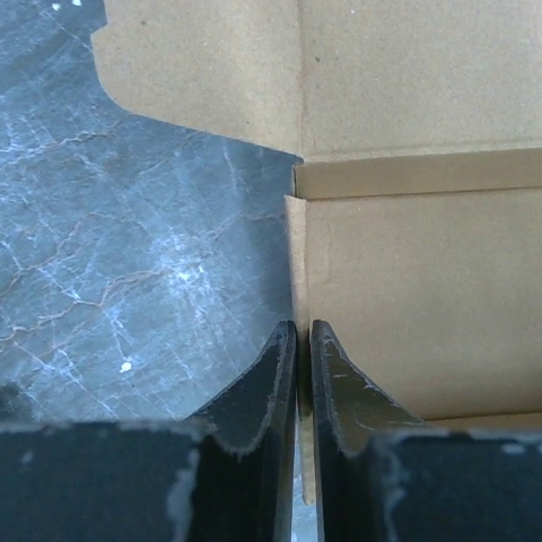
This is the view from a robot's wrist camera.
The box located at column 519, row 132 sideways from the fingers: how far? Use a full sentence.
To be in line with the box located at column 519, row 132, the fingertips should slide 6.0 cm right.
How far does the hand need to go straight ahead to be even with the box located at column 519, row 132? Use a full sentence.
The box located at column 519, row 132 lies ahead of the gripper tips, along the gripper axis, by 3.4 cm.
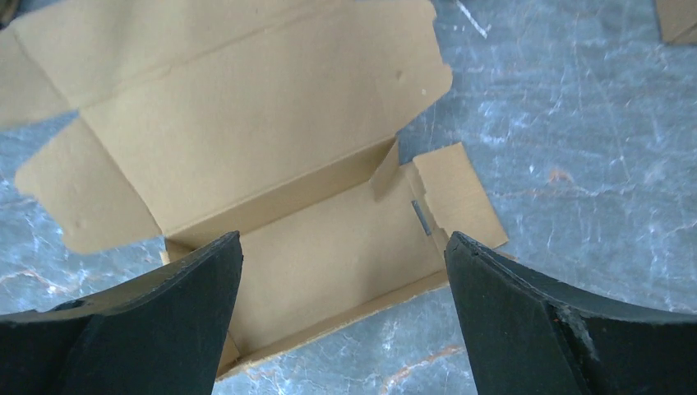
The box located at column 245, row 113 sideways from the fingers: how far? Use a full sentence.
To be in line with the box located at column 245, row 113, the fingertips should slide 5.8 cm left.
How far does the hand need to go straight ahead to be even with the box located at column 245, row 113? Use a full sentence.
The box located at column 245, row 113 lies ahead of the gripper tips, along the gripper axis, by 8.8 cm.
